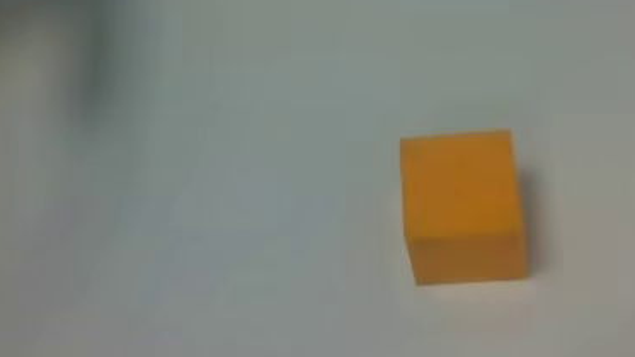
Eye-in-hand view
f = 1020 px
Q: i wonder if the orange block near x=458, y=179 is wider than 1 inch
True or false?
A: True.
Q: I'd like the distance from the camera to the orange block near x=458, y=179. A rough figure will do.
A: 14 inches.
